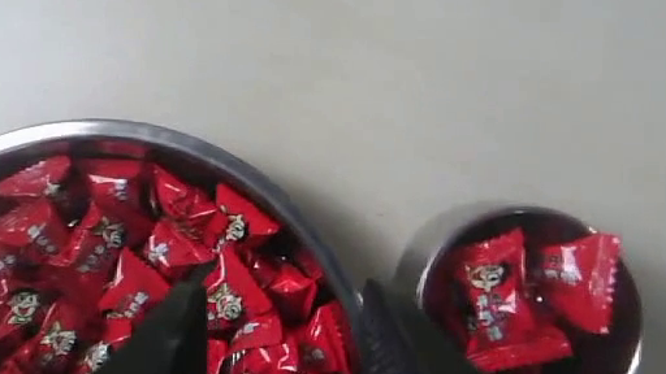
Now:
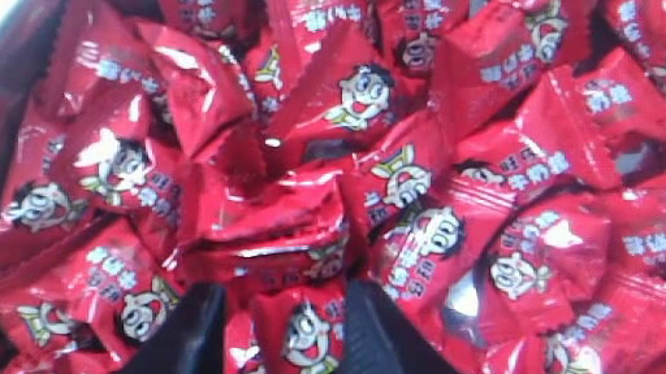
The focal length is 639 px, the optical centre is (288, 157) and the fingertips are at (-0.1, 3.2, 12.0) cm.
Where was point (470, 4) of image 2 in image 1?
[67, 233]
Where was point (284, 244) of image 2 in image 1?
out of view
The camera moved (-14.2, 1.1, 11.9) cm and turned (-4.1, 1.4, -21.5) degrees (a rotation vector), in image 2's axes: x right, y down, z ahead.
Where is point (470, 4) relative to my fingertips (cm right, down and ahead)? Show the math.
Same point in image 1: (67, 233)
Lens distortion: small
Without the rotation = (67, 233) rotated by (4.1, -1.4, 21.5) degrees = (46, 99)
Parallax in x = 46 - 470 = -424 px
Pixels from centre = 46 - 288 = -242 px
Depth = (focal length * move right - pixels from centre * move ahead) / parallax = (639 * (-14.2) - (-242) * 11.9) / (-424) = (-9073.8 - (-2879.8)) / (-424) = -6194 / (-424) = 14.6 cm
Right of the camera = (x - centre x) * depth / focal length = (470 - 288) * 14.6 / 639 = 4.2 cm
Down from the camera = (y - centre y) * depth / focal length = (4 - 157) * 14.6 / 639 = -3.5 cm
From the fingertips = (right, down, depth) - fingertips = (4.2, -3.5, 14.6) - (-0.1, 3.2, 12.0) = (4.3, -6.7, 2.6) cm
Would the fingertips close on that exact spot? no
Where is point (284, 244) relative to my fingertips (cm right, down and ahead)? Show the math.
Same point in image 1: out of view, so can't triangulate
Depth by eye ≈ 13.2 cm
Right of the camera = (x - centre x) * depth / focal length = (284 - 288) * 13.2 / 639 = -0.1 cm
Down from the camera = (y - centre y) * depth / focal length = (244 - 157) * 13.2 / 639 = 1.8 cm
From the fingertips = (right, down, depth) - fingertips = (-0.1, 1.8, 13.2) - (-0.1, 3.2, 12.0) = (0.0, -1.4, 1.2) cm
Would the fingertips close on that exact spot? no
